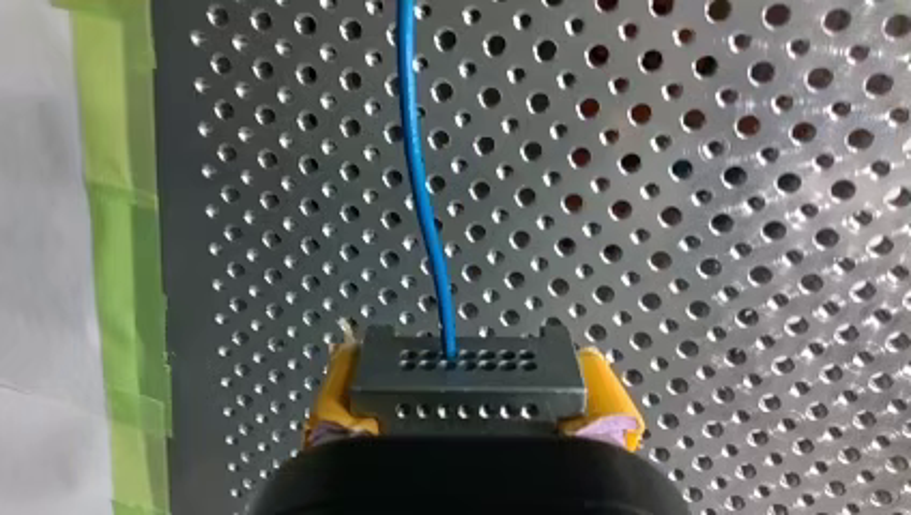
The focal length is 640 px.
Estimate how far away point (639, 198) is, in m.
0.268
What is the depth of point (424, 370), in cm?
11.7
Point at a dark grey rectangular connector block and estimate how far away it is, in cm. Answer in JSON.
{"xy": [508, 389], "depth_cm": 11.1}
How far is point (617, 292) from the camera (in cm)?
28.7
